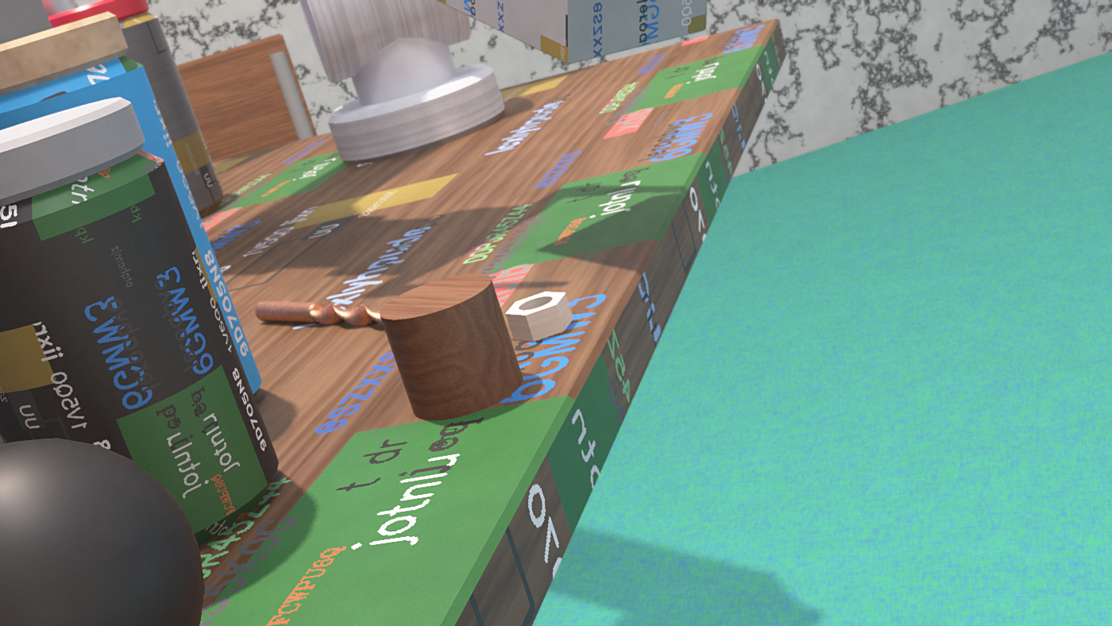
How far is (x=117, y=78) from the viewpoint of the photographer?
0.448 metres

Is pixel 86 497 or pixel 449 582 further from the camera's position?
pixel 449 582

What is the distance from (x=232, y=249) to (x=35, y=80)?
0.355 meters

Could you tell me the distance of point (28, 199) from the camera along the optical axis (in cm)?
35.3

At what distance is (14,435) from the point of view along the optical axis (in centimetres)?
37.4

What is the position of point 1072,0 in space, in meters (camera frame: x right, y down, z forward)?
(1.564, -0.946, 4.170)

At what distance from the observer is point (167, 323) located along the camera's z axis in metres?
0.372

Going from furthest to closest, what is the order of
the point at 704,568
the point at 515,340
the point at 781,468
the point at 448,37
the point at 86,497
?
1. the point at 781,468
2. the point at 704,568
3. the point at 448,37
4. the point at 515,340
5. the point at 86,497

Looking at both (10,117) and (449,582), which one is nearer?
(449,582)

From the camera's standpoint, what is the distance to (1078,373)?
7.291 ft

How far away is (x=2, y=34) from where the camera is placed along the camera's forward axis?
51.6 centimetres

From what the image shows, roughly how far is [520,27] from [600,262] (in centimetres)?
9.9

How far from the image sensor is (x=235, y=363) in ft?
1.304

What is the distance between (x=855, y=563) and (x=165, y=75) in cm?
127.7

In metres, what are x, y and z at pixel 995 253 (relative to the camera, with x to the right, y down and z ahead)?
(0.910, -0.123, 2.852)

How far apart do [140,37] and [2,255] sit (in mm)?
576

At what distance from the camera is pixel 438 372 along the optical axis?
0.420 meters
